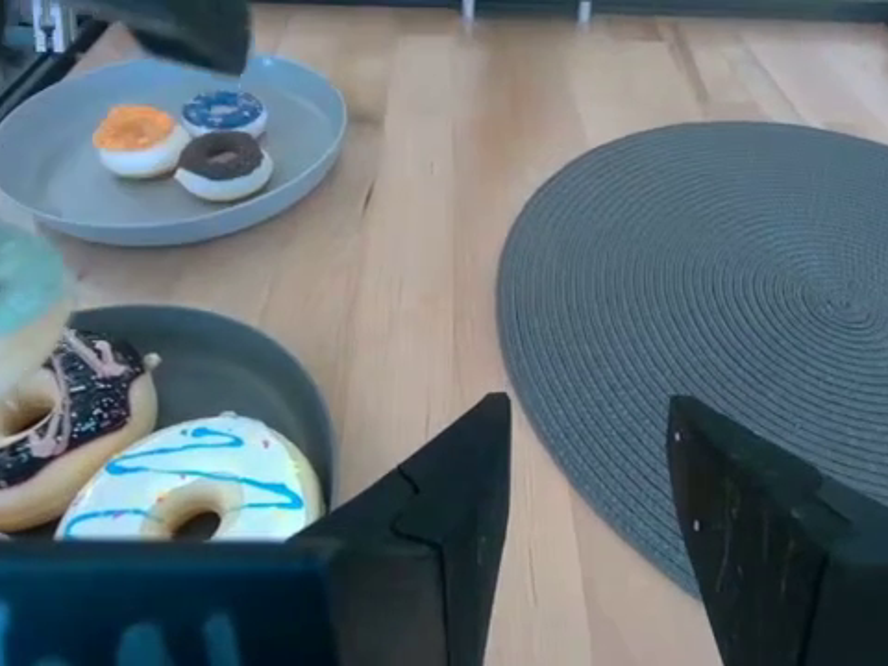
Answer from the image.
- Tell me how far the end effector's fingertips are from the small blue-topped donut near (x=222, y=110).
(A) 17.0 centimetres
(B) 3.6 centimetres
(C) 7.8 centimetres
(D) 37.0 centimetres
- (D)
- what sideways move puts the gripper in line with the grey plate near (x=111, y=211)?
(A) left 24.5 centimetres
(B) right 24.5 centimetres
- (A)
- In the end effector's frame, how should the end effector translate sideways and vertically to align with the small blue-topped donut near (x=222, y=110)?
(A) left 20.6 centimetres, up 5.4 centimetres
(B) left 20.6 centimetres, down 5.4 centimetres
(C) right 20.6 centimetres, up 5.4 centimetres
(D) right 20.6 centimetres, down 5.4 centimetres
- (A)
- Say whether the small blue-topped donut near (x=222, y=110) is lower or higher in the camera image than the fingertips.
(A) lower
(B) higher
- (B)
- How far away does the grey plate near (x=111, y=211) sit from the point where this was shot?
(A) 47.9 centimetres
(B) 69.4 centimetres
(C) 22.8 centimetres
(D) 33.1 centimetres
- (D)
